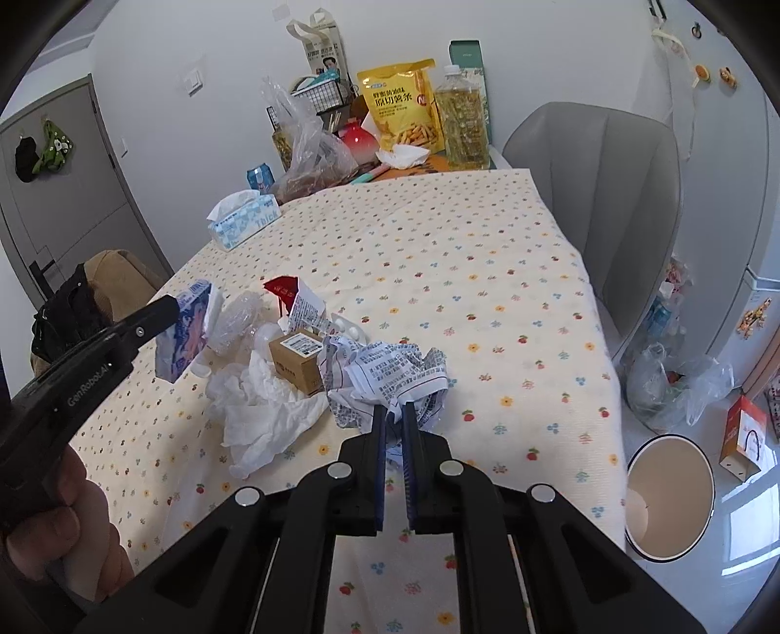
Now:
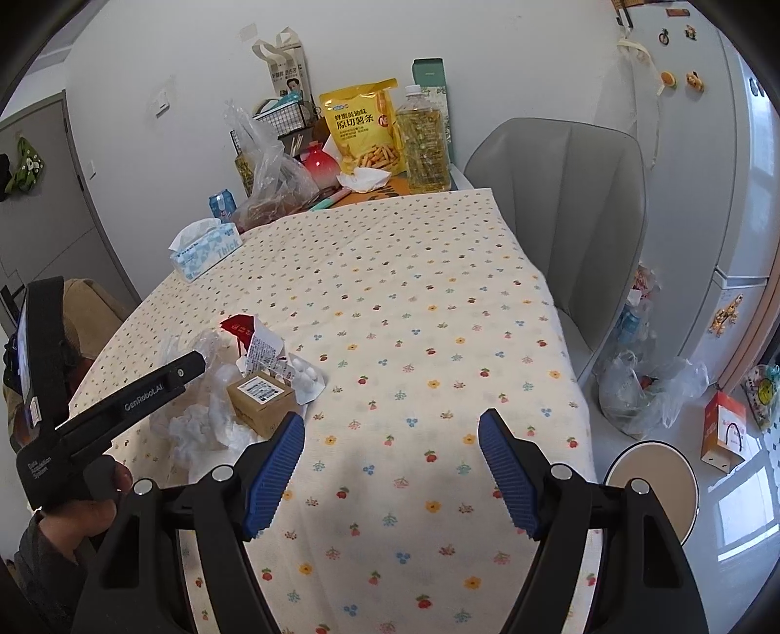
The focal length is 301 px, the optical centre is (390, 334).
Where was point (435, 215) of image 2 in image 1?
[475, 192]
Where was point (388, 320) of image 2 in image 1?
[429, 286]
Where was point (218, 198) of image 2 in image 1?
[256, 171]
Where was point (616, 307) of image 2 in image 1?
[648, 297]
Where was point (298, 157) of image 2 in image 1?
[336, 133]
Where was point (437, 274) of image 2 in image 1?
[477, 246]
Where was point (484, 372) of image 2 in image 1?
[522, 339]
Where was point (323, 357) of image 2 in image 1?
[365, 319]
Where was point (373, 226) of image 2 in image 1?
[414, 199]
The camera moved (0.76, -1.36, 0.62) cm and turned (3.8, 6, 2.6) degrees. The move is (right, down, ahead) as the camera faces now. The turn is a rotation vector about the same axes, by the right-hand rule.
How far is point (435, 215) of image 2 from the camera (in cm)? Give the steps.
Same point in image 1: (475, 192)
Lens distortion: too large to triangulate
Estimated depth ≈ 44.4 cm
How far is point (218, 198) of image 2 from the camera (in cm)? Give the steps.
Same point in image 1: (256, 171)
Lens distortion: too large to triangulate
Estimated depth ≈ 59.8 cm
